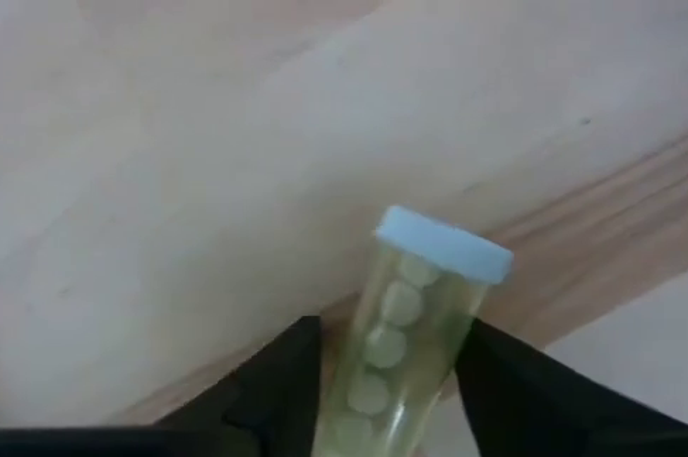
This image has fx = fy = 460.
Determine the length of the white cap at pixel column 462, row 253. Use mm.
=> About 27 mm
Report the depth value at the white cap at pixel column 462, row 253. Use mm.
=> About 87 mm
